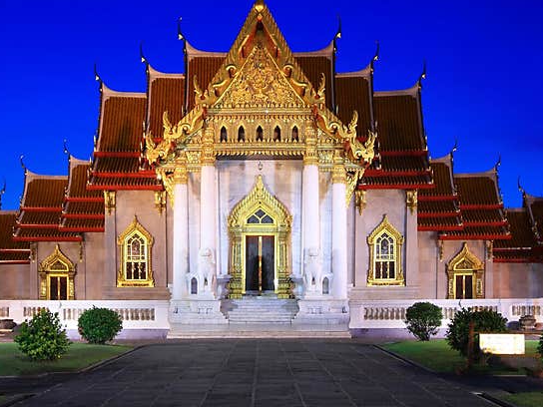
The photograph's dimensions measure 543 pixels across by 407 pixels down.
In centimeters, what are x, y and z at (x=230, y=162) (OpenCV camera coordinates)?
(-158, -158, 3647)

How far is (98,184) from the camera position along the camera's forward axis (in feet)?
127

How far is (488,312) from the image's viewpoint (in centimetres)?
2328

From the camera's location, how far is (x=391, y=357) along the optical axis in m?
24.8

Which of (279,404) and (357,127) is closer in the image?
(279,404)

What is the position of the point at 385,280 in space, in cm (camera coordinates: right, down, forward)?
(463, 313, 3903)

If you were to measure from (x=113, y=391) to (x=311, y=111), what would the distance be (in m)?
18.6

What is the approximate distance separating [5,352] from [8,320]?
8.66 metres

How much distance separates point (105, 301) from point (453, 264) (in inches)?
637

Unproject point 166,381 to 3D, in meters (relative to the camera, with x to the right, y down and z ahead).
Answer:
(-2.08, 3.52, 19.03)

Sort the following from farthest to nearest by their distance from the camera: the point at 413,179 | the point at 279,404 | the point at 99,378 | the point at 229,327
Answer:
the point at 413,179 → the point at 229,327 → the point at 99,378 → the point at 279,404

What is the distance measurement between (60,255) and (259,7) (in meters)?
14.2

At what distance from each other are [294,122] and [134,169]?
8.13 metres

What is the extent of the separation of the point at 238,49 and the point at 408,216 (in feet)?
33.3

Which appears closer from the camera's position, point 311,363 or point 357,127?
point 311,363

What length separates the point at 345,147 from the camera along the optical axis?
3469 cm

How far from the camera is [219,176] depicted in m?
36.6

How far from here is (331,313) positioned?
108 ft

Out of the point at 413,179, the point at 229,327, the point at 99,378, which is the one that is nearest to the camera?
the point at 99,378

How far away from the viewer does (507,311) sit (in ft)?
118

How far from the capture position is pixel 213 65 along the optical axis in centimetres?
4166

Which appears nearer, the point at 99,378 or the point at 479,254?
the point at 99,378

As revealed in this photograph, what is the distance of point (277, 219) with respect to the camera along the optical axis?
3633cm
